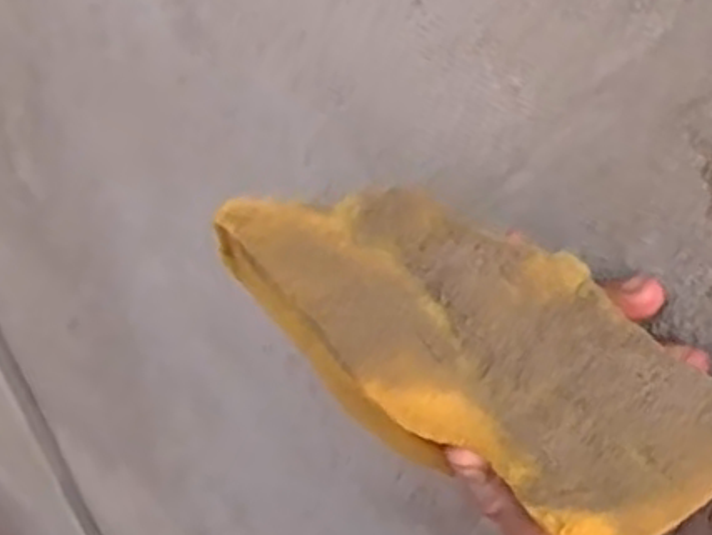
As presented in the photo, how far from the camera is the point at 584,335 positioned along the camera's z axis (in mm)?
315

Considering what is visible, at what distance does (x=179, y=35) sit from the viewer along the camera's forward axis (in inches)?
20.11

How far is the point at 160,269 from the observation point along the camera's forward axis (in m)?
0.75

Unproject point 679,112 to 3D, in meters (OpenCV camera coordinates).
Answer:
(0.099, -0.047, 0.298)

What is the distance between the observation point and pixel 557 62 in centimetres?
32.6

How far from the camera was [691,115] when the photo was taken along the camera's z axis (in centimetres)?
29.5

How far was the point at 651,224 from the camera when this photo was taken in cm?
33.2

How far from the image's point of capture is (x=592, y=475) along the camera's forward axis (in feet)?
0.98

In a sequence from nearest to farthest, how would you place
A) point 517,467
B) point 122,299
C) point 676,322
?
point 517,467 < point 676,322 < point 122,299

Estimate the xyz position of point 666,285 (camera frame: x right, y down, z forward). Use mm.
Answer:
(109, 6, 339)

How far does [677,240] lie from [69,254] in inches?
23.93

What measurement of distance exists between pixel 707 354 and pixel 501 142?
10.8cm

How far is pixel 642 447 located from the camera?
0.30 meters

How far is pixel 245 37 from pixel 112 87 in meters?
0.17

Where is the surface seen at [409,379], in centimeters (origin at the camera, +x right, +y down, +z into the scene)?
(1.7, 3.5, 31.2)

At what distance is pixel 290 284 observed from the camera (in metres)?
0.32

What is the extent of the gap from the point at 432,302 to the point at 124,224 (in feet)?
1.48

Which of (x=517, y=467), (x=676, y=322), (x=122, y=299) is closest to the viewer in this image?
(x=517, y=467)

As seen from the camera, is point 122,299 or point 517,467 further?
point 122,299

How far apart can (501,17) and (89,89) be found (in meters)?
0.37

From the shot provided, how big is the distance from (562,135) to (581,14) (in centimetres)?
4.8

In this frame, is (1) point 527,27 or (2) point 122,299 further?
(2) point 122,299
